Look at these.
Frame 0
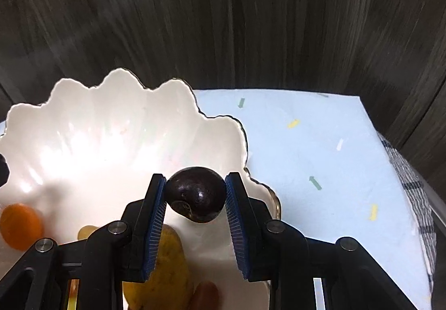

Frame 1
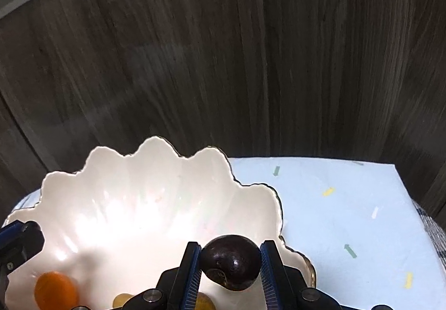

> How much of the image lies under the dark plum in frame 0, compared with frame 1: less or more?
More.
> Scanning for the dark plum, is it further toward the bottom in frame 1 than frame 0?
Yes.
